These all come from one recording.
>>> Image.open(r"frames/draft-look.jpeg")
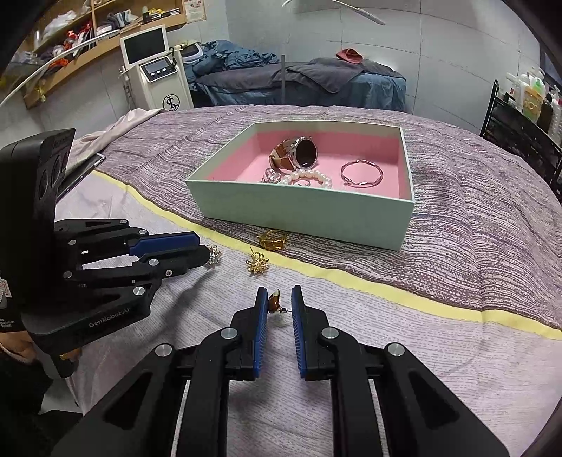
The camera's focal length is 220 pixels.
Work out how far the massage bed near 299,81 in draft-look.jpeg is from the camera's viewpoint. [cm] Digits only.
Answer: 71.9
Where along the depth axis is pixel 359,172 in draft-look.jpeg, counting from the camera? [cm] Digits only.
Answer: 23.2
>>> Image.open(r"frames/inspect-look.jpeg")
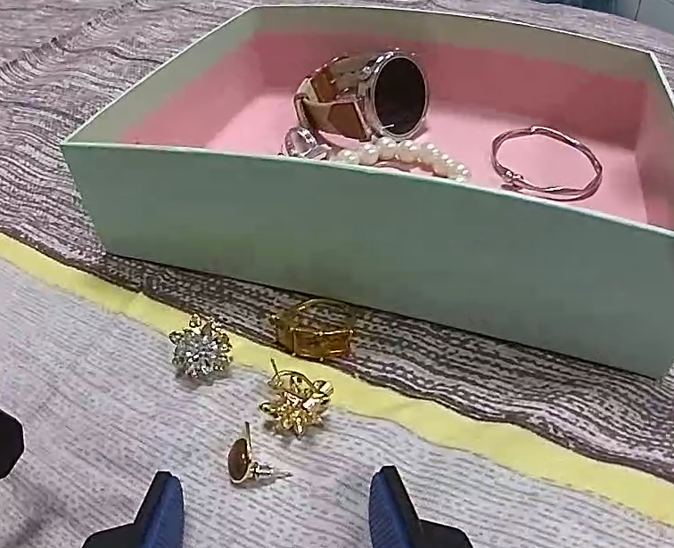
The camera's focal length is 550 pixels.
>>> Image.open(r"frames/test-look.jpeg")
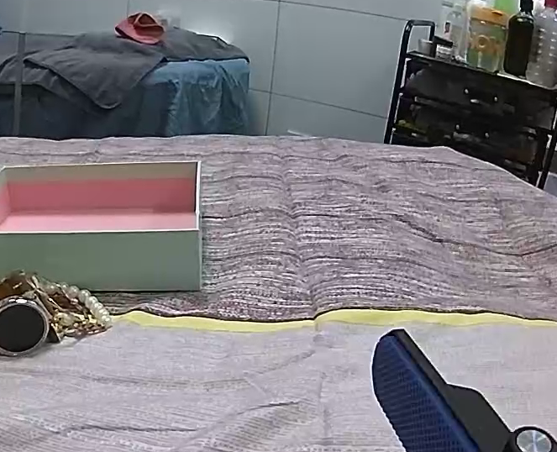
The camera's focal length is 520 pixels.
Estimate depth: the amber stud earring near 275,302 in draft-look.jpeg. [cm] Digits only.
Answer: 12.7
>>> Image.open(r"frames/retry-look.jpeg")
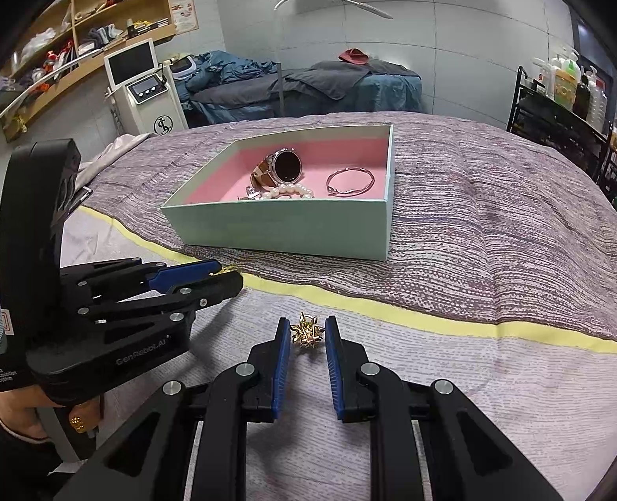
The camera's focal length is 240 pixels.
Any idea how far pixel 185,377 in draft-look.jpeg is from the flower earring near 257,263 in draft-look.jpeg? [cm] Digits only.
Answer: 11.2
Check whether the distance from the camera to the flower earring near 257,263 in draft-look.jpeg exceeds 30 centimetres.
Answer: Nope
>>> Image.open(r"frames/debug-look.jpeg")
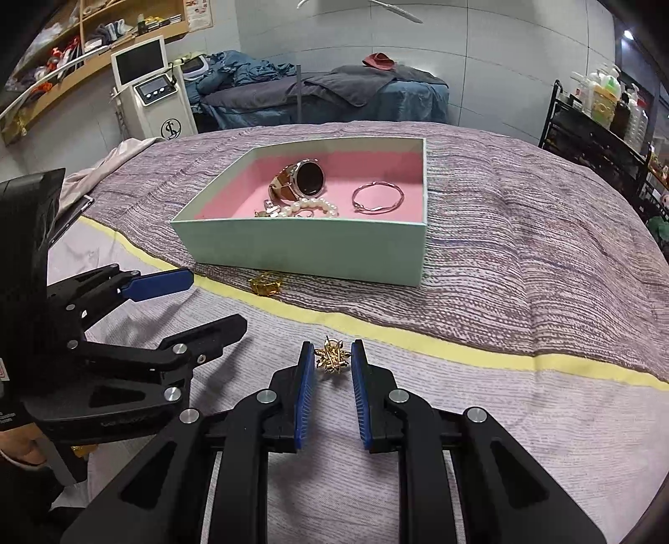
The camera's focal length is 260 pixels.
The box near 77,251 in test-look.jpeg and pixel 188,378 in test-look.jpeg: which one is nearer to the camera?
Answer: pixel 188,378 in test-look.jpeg
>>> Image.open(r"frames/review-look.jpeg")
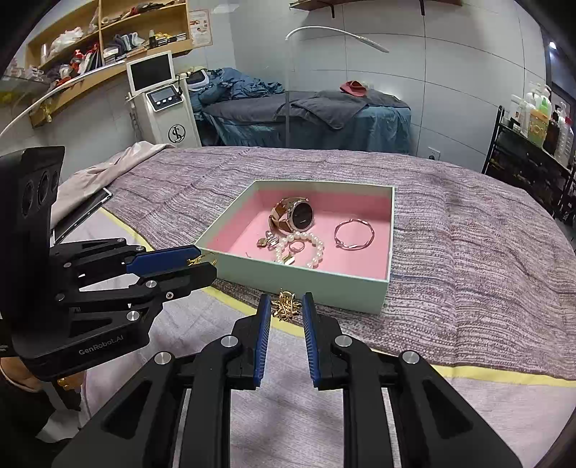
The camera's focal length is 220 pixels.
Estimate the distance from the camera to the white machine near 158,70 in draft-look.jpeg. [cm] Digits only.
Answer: 92.5
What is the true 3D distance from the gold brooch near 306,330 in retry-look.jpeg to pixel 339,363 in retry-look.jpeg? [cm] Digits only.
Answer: 4.3
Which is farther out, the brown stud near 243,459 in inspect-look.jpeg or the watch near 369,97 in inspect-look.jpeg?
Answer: watch
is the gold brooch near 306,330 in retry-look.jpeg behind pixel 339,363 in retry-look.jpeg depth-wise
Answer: Yep
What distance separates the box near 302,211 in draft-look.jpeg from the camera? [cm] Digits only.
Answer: 16.3
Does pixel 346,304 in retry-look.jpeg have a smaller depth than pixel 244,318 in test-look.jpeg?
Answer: Yep
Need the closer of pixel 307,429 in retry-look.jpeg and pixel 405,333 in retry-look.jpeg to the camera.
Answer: pixel 307,429 in retry-look.jpeg
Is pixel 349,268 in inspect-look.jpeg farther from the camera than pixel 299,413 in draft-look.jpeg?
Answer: Yep
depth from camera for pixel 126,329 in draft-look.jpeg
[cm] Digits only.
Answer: 13.6
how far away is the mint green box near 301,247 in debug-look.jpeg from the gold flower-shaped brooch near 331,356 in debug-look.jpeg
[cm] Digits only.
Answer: 7.1
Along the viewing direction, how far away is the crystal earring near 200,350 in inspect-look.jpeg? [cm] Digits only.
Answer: 14.9
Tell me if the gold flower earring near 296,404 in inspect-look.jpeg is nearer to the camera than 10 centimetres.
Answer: Nope
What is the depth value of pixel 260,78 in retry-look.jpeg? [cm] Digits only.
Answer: 130.1
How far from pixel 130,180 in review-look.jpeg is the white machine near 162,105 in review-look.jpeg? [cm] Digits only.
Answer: 95.4
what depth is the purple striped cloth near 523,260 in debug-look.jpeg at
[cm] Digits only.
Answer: 15.6
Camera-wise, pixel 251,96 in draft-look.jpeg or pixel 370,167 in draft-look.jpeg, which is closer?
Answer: pixel 370,167 in draft-look.jpeg
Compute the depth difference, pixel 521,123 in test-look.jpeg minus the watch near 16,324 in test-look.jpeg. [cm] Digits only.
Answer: 64.4
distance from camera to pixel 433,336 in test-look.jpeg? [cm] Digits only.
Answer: 32.2
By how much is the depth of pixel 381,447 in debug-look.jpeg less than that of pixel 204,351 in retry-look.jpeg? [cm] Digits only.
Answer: 7.2
